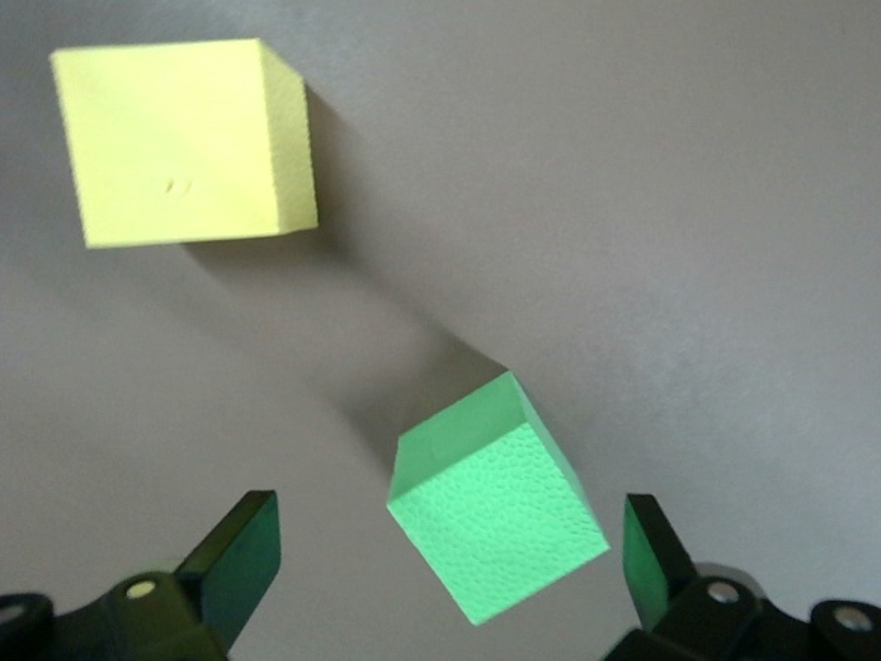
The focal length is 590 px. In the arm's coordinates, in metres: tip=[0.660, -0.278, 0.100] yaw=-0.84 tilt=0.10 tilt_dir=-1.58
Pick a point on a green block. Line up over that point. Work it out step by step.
Green block: pixel (488, 498)
Spot straight below the gripper: (448, 451)
Offset right in the picture ≈ 0.013 m
Offset up in the picture ≈ -0.014 m
Picture right, in the arm's axes = (cos(yaw), sin(yaw)) = (cos(-0.84), sin(-0.84)) = (0.667, -0.745)
Picture up, in the arm's axes = (-sin(yaw), cos(yaw)) = (0.745, 0.667)
Move = offset right × picture right + offset up × picture up = 0.013 × (0.667, -0.745) + (-0.014) × (0.745, 0.667) = (-0.002, -0.019) m
Target = tip + move = (0.660, -0.278) + (-0.002, -0.019) = (0.658, -0.297) m
Length of the move = √((-0.002)² + (-0.019)²) = 0.019 m
Lined up before moving (within 0.02 m)? 0.019 < 0.02, so yes
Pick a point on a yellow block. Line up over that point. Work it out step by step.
Yellow block: pixel (189, 132)
Spot straight below the gripper: (448, 451)
Offset right in the picture ≈ -0.079 m
Offset up in the picture ≈ 0.114 m
Picture right, in the arm's axes = (cos(yaw), sin(yaw)) = (cos(-0.84), sin(-0.84)) = (0.667, -0.745)
Picture up, in the arm's axes = (-sin(yaw), cos(yaw)) = (0.745, 0.667)
Move = offset right × picture right + offset up × picture up = -0.079 × (0.667, -0.745) + 0.114 × (0.745, 0.667) = (0.032, 0.135) m
Target = tip + move = (0.660, -0.278) + (0.032, 0.135) = (0.692, -0.143) m
Length of the move = √(0.032² + 0.135²) = 0.139 m
Lined up before moving (within 0.02 m)? 0.139 ≥ 0.02, so no
